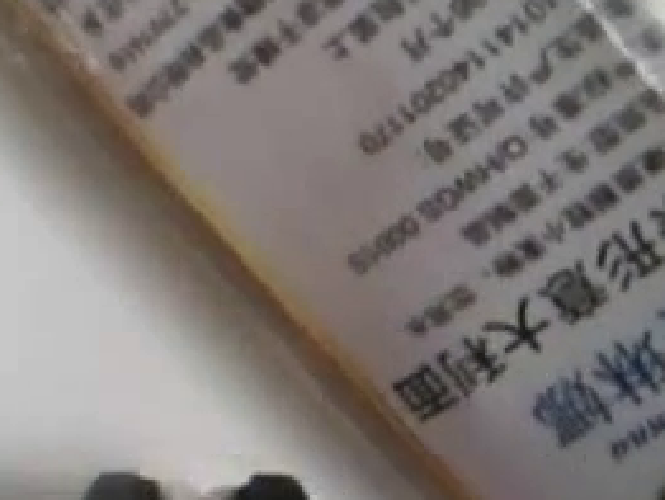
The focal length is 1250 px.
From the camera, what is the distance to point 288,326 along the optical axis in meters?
0.131

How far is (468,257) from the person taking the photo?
122mm

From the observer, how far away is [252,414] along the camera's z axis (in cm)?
13.7

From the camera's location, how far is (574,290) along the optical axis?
12.3 centimetres

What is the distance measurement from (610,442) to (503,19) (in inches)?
1.69

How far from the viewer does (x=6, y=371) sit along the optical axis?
0.439 ft

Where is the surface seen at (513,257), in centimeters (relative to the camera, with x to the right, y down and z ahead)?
(1.7, 0.1, 12.2)

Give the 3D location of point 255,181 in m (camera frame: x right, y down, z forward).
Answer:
(-0.008, -0.007, 0.122)

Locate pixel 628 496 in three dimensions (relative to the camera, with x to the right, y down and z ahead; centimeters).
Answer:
(2.9, 2.4, 12.9)

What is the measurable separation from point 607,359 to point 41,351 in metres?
0.059

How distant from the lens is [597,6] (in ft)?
0.378

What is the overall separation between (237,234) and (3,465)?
0.124 ft

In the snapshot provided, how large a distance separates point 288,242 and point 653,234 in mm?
34

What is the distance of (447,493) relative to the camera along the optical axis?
5.29 inches

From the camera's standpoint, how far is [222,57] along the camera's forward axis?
0.386ft

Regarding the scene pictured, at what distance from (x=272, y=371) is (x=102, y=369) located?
0.019m

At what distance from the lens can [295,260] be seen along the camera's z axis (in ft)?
0.411
